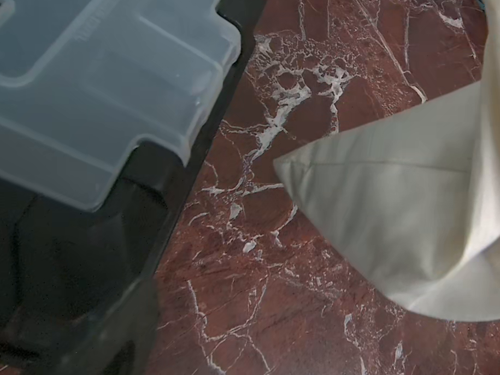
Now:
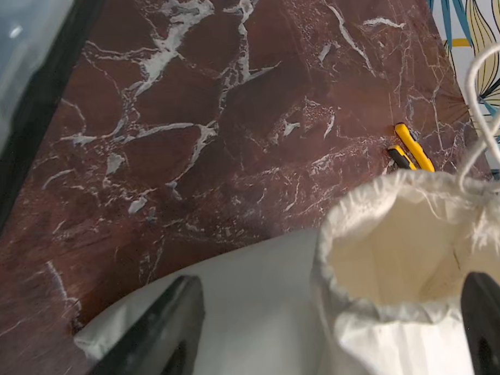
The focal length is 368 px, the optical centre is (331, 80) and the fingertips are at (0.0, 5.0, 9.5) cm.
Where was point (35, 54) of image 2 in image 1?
[204, 114]
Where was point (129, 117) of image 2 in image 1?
[246, 176]
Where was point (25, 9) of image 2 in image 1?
[202, 91]
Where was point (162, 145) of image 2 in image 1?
[268, 200]
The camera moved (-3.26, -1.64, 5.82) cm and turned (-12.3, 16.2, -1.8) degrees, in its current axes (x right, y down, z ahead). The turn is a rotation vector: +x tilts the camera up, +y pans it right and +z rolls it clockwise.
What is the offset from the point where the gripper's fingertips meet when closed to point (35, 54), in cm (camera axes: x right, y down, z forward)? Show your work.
Match in image 1: (204, 114)
Lens distortion: small
Corrected for the turn = (204, 114) rotated by (12.3, -16.2, 1.8) degrees = (70, 27)
Disparity in x = 70 − 35 = 35 px
Pixels from centre = 70 − 331 = -261 px
Depth = (focal length × move right − pixels from centre × move ahead) ÷ disparity = (368 × (-3.26) − (-261) × 5.82) ÷ 35 = (-1199.68 − (-1519.02)) ÷ 35 = 319.34 ÷ 35 = 9.1 cm
Right of the camera = (x − centre x) × depth ÷ focal length = (35 − 331) × 9.1 ÷ 368 = -7.3 cm
Down from the camera = (y − centre y) × depth ÷ focal length = (54 − 80) × 9.1 ÷ 368 = -0.6 cm
From the fingertips = (right, down, depth) − fingertips = (-7.3, -0.6, 9.1) − (0.0, 5.0, 9.5) = (-7.3, -5.6, -0.4) cm
Between the fingers? no
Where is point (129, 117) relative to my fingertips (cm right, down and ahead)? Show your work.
Match in image 1: (246, 176)
Lens distortion: small, but non-square pixels can throw off triangulation
Depth by eye ≈ 26.7 cm
Right of the camera ≈ -14.7 cm
Down from the camera ≈ 2.5 cm
From the fingertips = (right, down, depth) − fingertips = (-14.7, 2.5, 26.7) − (0.0, 5.0, 9.5) = (-14.7, -2.5, 17.2) cm
Between the fingers? no
